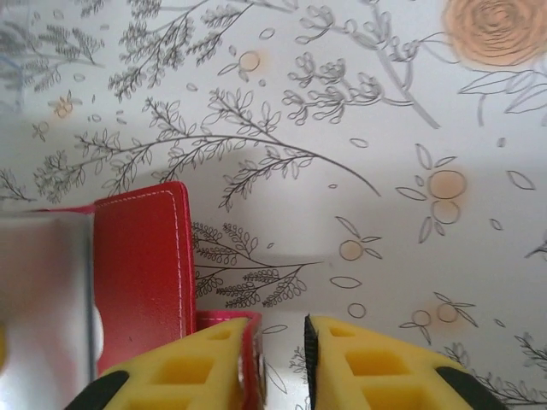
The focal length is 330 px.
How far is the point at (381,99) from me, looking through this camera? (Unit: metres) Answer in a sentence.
The point at (381,99) appears at a camera distance of 0.129 m.
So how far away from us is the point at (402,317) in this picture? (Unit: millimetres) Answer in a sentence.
The point at (402,317) has a depth from the camera of 122 mm.
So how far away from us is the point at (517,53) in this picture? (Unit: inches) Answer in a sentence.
The camera sees the point at (517,53) at a depth of 4.7 in.
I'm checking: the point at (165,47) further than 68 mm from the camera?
yes
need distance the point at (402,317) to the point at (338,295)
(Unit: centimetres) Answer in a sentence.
The segment joining the point at (402,317) and the point at (338,295) has a length of 2.4 cm.
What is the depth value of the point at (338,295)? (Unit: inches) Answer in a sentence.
From the lens, the point at (338,295) is about 5.0 in away.
